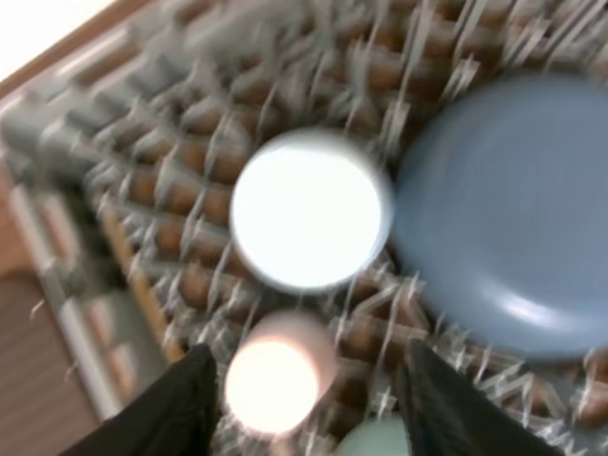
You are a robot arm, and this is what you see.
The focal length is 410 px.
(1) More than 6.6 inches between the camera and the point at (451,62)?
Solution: Yes
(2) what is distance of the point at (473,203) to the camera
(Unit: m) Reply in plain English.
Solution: The distance between the lens and the point at (473,203) is 0.257 meters.
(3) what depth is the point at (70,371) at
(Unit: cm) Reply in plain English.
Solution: The point at (70,371) is at a depth of 38.0 centimeters.
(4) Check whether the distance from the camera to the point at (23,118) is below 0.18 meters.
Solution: No
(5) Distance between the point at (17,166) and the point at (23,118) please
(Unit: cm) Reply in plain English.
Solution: Between the point at (17,166) and the point at (23,118), the distance is 4.3 centimeters.
